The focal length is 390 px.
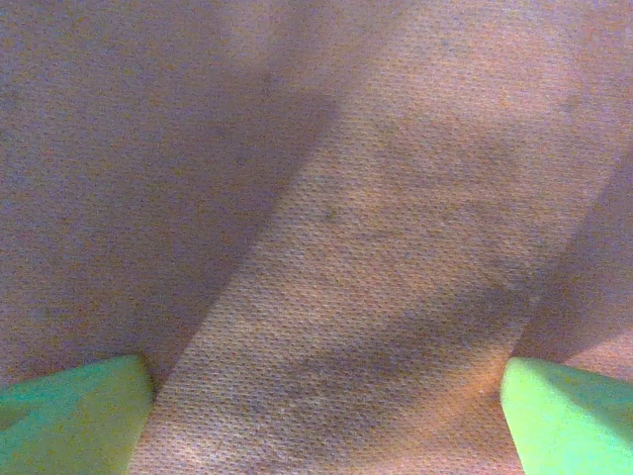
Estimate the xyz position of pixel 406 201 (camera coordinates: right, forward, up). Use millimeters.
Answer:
(21, 90, 8)

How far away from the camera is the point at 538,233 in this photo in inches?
3.59

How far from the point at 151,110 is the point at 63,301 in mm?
50

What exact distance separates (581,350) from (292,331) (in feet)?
0.233

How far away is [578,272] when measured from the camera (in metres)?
0.092

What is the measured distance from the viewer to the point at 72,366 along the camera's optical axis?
0.302ft

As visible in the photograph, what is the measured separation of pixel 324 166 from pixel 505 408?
0.238 ft

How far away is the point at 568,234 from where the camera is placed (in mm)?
91

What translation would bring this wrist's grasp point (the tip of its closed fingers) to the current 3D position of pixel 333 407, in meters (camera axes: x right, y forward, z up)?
(0.003, 0.001, -0.008)

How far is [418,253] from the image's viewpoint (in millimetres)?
91

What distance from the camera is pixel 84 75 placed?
8.7 centimetres

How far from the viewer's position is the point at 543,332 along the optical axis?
0.306ft

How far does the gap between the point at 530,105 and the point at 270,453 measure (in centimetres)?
10.4

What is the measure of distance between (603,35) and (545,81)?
0.055 feet

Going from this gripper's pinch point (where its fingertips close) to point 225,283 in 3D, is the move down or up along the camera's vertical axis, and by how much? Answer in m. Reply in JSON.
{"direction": "up", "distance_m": 0.023}

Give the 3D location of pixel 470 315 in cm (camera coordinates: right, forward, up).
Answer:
(3.7, 9.3, -1.9)

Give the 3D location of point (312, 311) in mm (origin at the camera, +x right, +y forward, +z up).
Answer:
(-1, 92, -18)

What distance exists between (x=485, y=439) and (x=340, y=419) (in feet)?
0.120

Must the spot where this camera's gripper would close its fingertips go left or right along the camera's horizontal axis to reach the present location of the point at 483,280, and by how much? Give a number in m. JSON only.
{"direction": "right", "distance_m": 0.039}

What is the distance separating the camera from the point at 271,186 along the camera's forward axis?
9.0 cm

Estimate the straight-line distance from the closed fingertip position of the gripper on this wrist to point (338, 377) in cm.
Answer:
0.4

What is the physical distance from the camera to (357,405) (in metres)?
0.094
